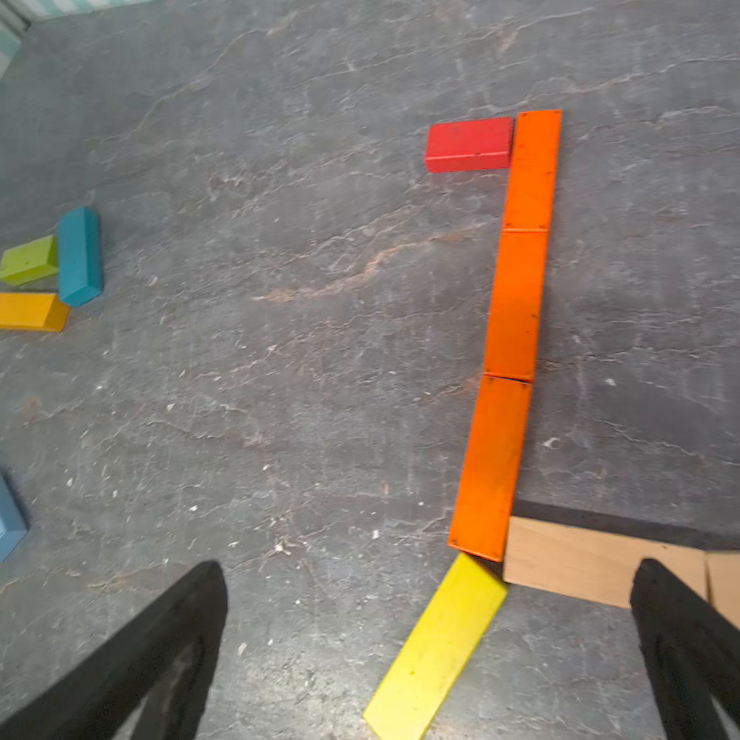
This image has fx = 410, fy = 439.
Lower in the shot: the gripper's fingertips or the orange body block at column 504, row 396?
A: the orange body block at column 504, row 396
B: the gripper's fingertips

B

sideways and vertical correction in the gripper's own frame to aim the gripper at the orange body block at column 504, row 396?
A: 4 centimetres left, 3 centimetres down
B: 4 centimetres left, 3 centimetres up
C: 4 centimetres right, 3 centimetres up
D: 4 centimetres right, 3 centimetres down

D

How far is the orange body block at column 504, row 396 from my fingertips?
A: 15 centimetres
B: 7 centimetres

A

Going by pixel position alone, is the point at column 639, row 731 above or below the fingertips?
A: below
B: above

A

